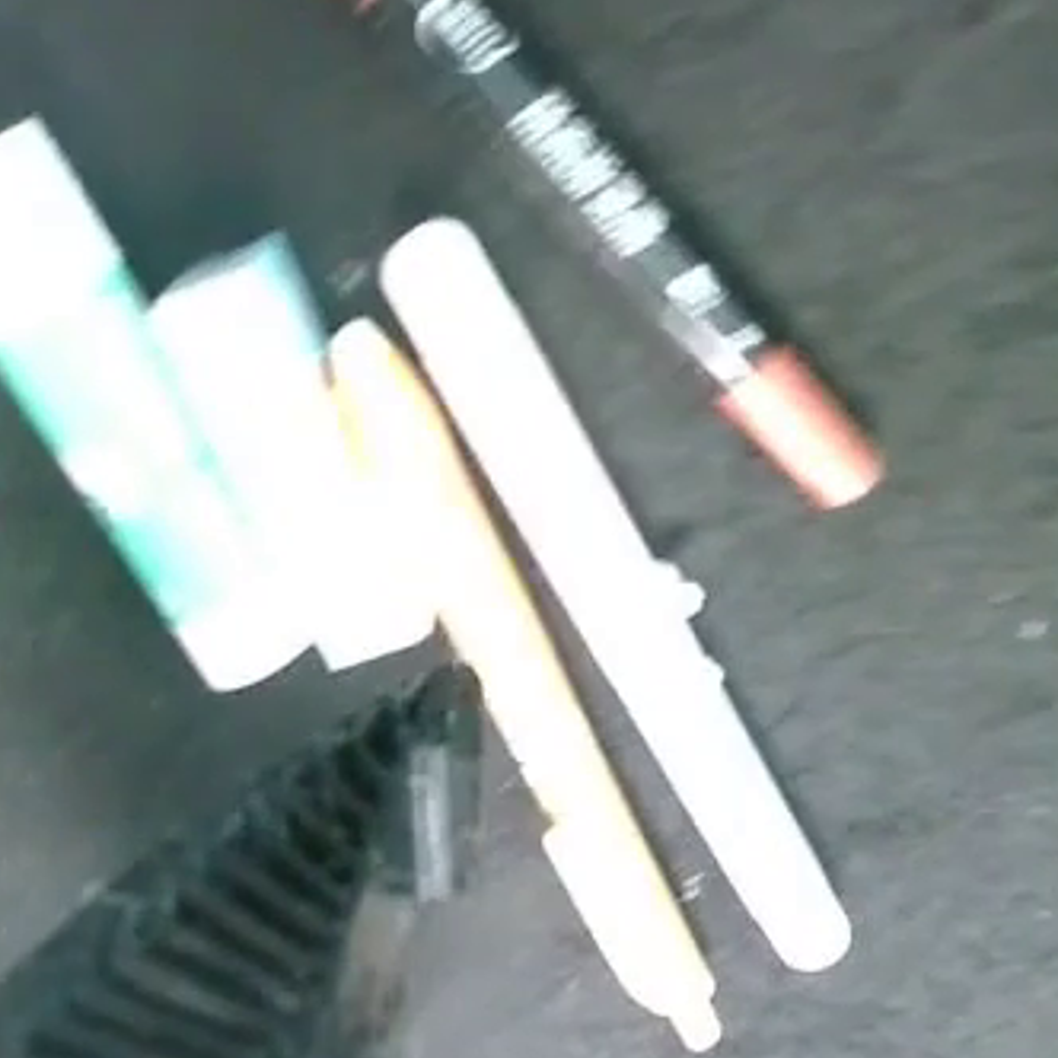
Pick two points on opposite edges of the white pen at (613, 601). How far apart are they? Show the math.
True span ≈ 1.8 cm
Opposite edges: (576, 625), (671, 567)
Apparent span = √((671 - 576)² + (625 - 567)²) = 111 px
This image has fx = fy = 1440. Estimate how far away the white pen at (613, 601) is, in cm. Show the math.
Depth = focal length · true span / apparent span = 1440 · 1.8 / 111 = 23.4 cm
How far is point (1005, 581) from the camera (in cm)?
22.7
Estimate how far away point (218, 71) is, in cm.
19.6
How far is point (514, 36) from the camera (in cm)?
18.9
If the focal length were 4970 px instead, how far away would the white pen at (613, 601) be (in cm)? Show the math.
Depth = focal length · true span / apparent span = 4970 · 1.8 / 111 = 80.6 cm
